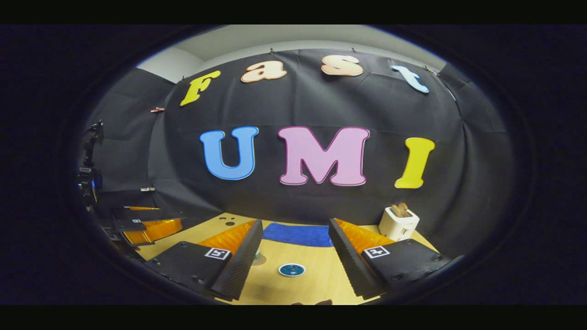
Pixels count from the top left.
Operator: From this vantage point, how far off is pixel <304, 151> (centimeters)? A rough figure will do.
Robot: Approximately 55 cm
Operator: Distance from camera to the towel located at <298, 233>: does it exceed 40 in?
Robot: No
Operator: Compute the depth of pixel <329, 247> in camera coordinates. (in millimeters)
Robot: Approximately 530 mm
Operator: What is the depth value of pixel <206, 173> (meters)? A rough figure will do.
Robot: Approximately 0.65 m
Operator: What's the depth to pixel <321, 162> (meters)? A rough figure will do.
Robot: Approximately 0.55 m
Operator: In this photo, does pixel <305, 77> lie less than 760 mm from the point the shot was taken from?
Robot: Yes
